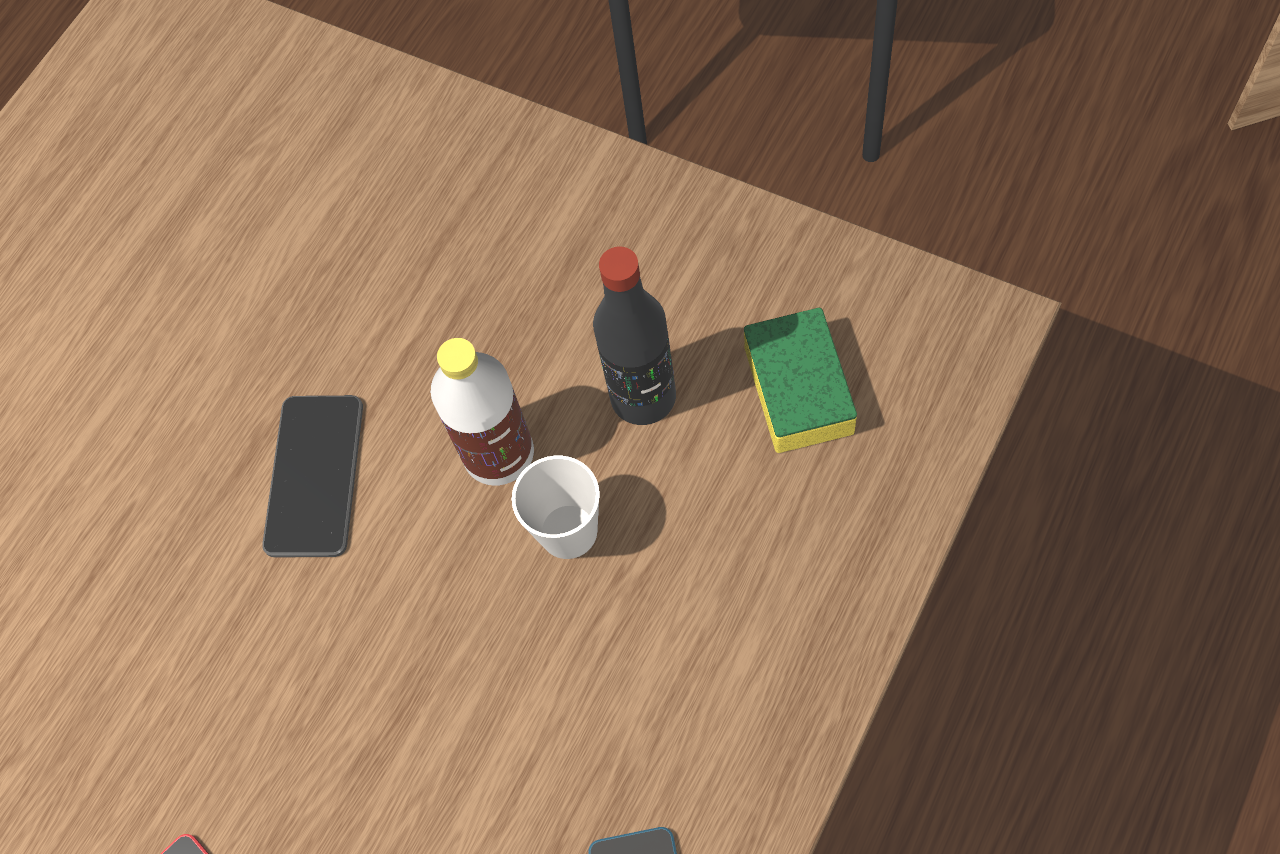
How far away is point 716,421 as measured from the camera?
1.289 metres

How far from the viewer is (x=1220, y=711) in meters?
1.930

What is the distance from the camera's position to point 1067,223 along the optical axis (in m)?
2.257

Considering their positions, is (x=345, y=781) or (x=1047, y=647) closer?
(x=345, y=781)

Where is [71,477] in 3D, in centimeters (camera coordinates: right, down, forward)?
(-51.9, 4.6, 132.0)

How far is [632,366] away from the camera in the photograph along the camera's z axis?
3.898 ft

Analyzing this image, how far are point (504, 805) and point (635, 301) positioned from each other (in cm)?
41.8

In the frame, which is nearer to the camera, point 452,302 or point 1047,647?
point 452,302

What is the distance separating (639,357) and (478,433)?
145 millimetres

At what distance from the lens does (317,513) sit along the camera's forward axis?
1276 mm

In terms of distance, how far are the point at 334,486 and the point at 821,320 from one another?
1.498 ft

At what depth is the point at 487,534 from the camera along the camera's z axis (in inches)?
49.72

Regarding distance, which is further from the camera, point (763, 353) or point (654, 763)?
point (763, 353)

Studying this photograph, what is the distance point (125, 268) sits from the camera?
141.0 cm

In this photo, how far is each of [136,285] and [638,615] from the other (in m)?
0.598

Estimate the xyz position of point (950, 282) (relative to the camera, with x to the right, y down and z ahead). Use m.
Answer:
(0.285, -0.133, 1.328)

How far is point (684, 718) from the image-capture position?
3.877 ft
